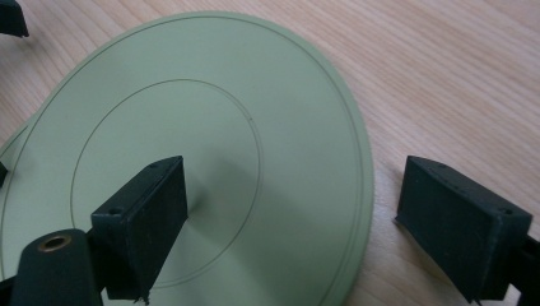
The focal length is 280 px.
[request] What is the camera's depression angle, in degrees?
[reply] 69
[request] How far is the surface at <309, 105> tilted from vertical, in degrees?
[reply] 86
